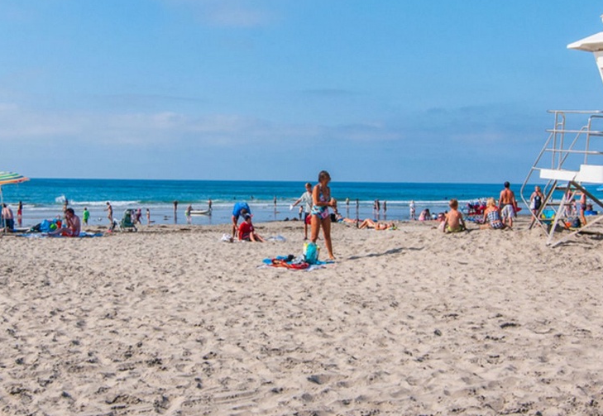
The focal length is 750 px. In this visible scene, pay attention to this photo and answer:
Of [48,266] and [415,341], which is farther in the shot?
[48,266]

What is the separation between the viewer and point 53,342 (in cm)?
674

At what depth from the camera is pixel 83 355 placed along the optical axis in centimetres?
628

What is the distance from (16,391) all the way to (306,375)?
210 centimetres

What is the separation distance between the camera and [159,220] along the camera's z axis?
1412 inches

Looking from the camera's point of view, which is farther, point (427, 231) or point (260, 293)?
point (427, 231)

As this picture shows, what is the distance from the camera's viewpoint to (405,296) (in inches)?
378

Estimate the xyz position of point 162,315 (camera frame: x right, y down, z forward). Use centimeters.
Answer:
(-151, 116, 810)

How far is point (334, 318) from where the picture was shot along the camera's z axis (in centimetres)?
811

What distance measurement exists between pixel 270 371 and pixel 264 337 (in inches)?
48.8

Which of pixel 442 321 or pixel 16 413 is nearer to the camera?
pixel 16 413

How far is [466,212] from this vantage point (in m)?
30.7

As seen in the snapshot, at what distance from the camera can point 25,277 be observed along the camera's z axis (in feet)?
37.3

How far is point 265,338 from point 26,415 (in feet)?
8.77

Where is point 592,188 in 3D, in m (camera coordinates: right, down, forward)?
(15.33, -1.09, 40.42)

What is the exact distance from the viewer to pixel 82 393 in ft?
17.1

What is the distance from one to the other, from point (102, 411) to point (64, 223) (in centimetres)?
1694

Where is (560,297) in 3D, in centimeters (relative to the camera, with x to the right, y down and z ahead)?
(322, 111, 964)

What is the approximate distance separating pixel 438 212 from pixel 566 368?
4191 centimetres

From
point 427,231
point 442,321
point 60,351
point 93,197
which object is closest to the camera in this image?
point 60,351

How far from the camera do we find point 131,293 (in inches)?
384

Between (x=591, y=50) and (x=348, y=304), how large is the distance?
23.4ft

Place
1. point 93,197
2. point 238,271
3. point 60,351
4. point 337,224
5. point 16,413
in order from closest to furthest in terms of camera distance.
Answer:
point 16,413 < point 60,351 < point 238,271 < point 337,224 < point 93,197
